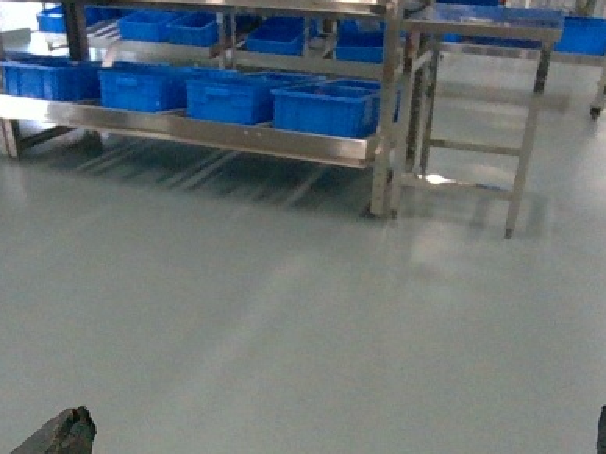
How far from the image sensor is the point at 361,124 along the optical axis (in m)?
2.45

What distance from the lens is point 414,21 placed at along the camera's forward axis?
2.30 metres

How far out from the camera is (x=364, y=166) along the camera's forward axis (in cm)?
244.3

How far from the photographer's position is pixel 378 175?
2557mm

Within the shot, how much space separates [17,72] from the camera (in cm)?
290.3

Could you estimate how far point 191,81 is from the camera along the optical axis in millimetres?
2603
